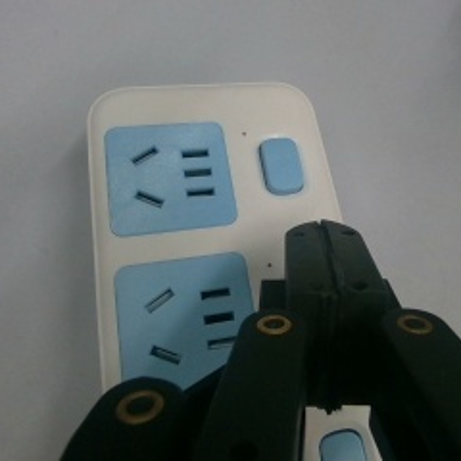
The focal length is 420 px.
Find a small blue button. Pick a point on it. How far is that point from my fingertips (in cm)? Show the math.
Where the fingertips would meet: at (316, 258), depth ≈ 11.4 cm
Small blue button: at (281, 168), depth ≈ 12.7 cm
Forward = object depth - fingertip depth = 12.7 - 11.4 = 1.3 cm
Right of the fingertips ≈ -0.9 cm
Down from the fingertips ≈ -2.7 cm
Straight-line distance = √(forward² + right² + down²) = √(1.3² + (-0.9)² + (-2.7)²) = 3.1 cm
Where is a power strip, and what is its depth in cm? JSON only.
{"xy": [210, 177], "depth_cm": 12.3}
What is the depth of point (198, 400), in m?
0.062
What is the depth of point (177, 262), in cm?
11.3
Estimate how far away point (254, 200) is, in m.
0.123
